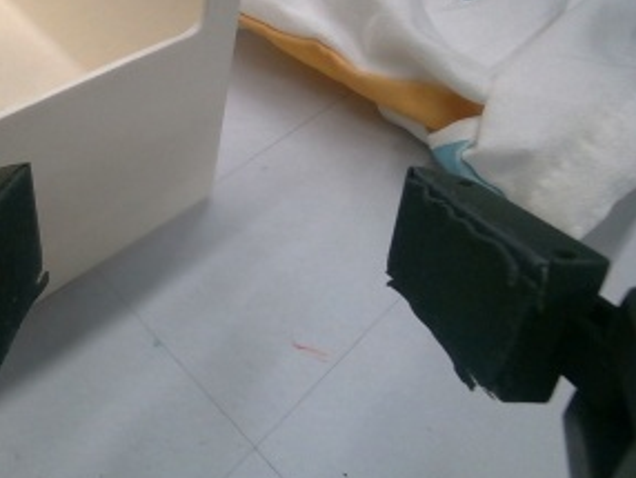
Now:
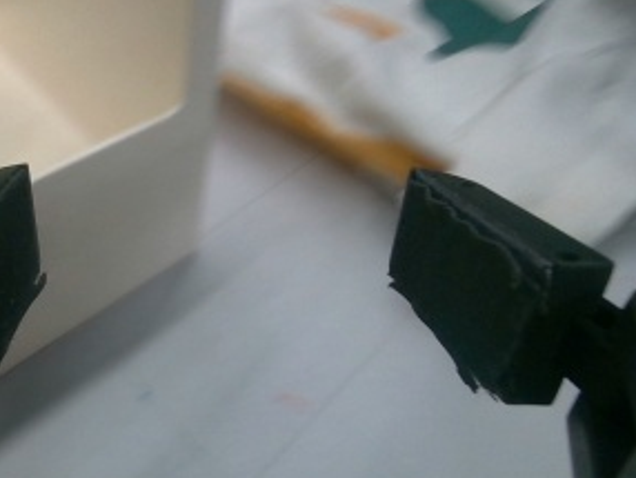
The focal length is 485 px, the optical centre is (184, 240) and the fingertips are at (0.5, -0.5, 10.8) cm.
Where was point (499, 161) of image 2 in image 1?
[534, 101]
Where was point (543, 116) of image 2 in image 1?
[583, 54]
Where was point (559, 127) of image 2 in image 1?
[599, 66]
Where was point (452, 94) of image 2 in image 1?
[487, 31]
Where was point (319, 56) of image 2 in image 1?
out of view
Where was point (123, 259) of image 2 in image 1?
[128, 213]
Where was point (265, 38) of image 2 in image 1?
out of view
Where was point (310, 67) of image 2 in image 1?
[332, 3]
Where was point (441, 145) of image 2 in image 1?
[474, 83]
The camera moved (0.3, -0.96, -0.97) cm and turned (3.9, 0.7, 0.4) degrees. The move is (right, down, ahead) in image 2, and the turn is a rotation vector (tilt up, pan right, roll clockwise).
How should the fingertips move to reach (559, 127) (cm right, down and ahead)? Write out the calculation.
In image 1: (599, 66)
Lens distortion: small
Without the rotation = (599, 66) rotated by (-3.9, -0.7, -0.4) degrees = (579, 101)
Shift in y = 101 - 127 = -26 px
Pixels from centre = 101 - 240 = -139 px
Depth = (focal length × move down - pixels from centre × move ahead) / shift = (485 × (-0.96) - (-139) × (-0.97)) / (-26) = (-465.6 - 134.83) / (-26) = -600.43 / (-26) = 23.1 cm
Right of the camera ≈ 18.1 cm
Down from the camera ≈ -5.4 cm
Offset = (right, down, depth) - fingertips = (18.1, -5.4, 23.1) - (0.5, -0.5, 10.8) = (17.6, -4.9, 12.3) cm
Between the fingers? no
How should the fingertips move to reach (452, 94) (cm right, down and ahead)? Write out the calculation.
In image 1: (487, 31)
Lens distortion: small
Without the rotation = (487, 31) rotated by (-3.9, -0.7, -0.4) degrees = (470, 68)
Shift in y = 68 - 94 = -26 px
Pixels from centre = 68 - 240 = -172 px
Depth = (focal length × move down - pixels from centre × move ahead) / shift = (485 × (-0.96) - (-172) × (-0.97)) / (-26) = (-465.6 - 166.84) / (-26) = -632.44 / (-26) = 24.3 cm
Right of the camera ≈ 13.6 cm
Down from the camera ≈ -7.4 cm
Offset = (right, down, depth) - fingertips = (13.6, -7.4, 24.3) - (0.5, -0.5, 10.8) = (13.1, -6.9, 13.5) cm
Between the fingers? no
